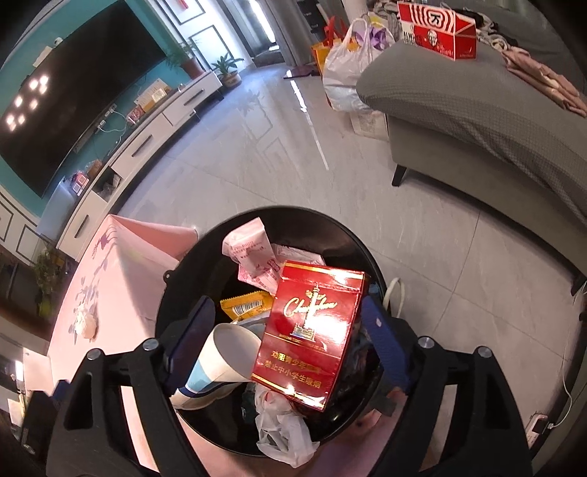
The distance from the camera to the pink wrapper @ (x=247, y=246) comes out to 0.21 m.
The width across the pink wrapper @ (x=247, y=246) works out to 0.04 m.
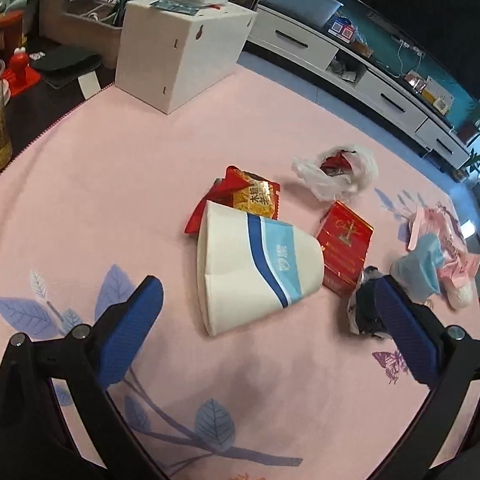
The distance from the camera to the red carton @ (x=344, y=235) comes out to 0.25 m.
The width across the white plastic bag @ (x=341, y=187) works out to 0.06 m.
